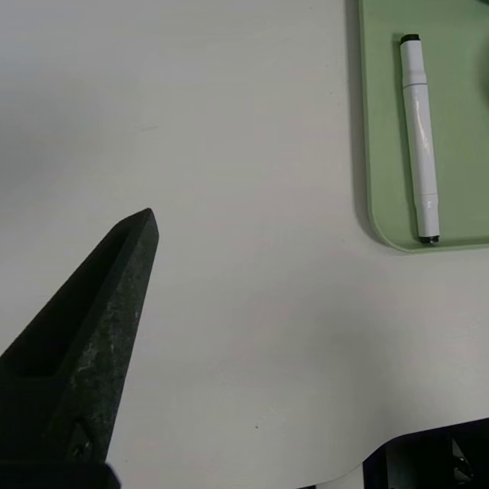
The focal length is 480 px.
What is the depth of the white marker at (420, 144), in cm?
35.4
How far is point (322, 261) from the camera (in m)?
0.356
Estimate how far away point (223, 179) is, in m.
0.336
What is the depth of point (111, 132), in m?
0.316
